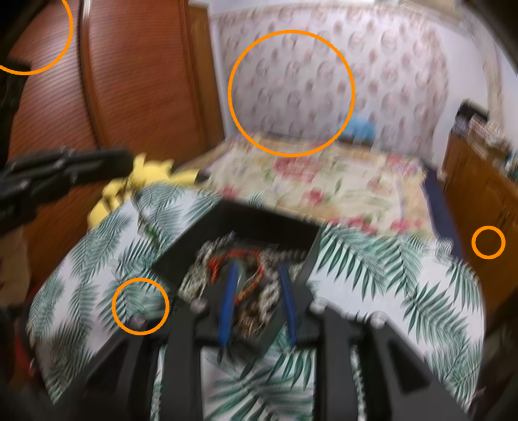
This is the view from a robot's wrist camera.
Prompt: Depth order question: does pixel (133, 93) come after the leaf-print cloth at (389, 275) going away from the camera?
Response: yes

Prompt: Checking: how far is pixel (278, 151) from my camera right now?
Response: Depth: 122.9 centimeters.

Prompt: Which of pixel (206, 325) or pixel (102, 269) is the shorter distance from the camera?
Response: pixel (206, 325)

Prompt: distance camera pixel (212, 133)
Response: Around 145.6 centimeters.

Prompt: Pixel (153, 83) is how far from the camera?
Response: Estimated at 80.6 centimeters.

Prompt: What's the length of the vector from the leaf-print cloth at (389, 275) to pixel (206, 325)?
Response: Close to 21.2 centimeters.

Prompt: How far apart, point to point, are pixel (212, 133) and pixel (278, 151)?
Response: That's roughly 58.9 centimeters.

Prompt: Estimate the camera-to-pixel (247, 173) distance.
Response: Around 102.4 centimeters.

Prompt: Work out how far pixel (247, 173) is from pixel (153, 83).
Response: 76.5 centimeters or so.

